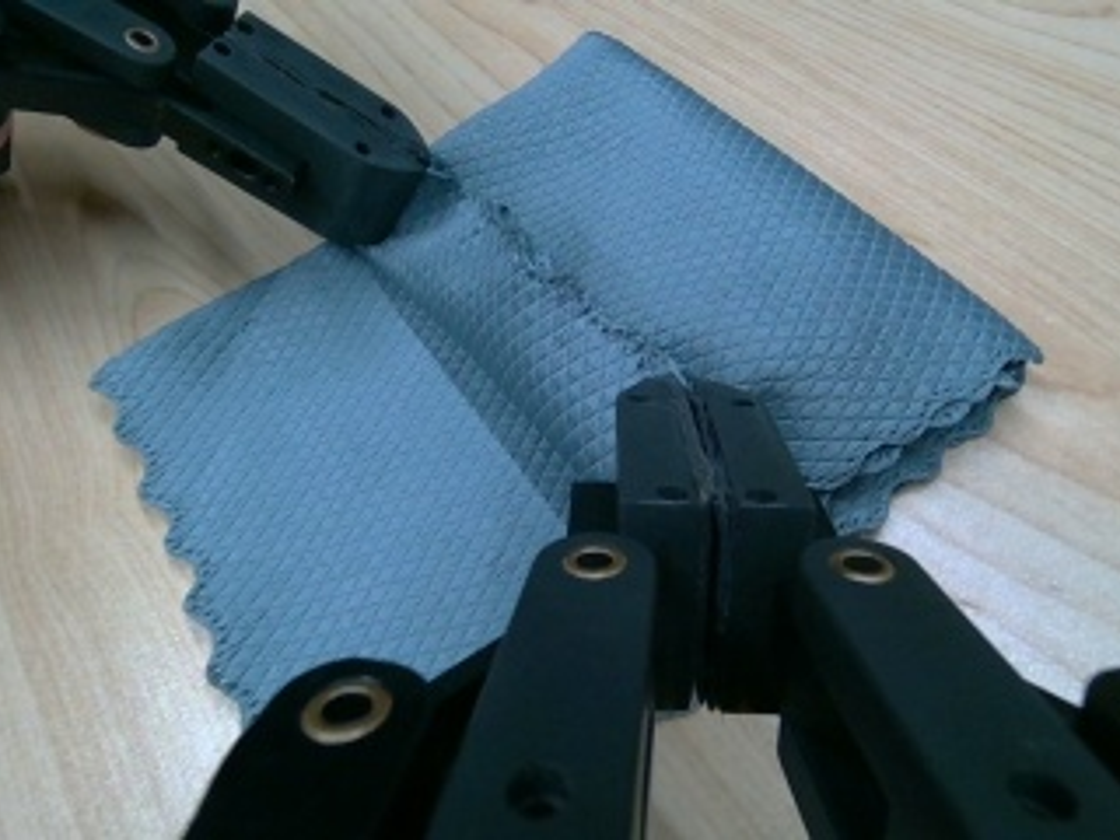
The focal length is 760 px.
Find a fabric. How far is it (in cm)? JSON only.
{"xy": [369, 411], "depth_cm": 13.2}
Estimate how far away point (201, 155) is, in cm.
13.7
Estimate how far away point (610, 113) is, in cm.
15.7
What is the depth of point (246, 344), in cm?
15.0
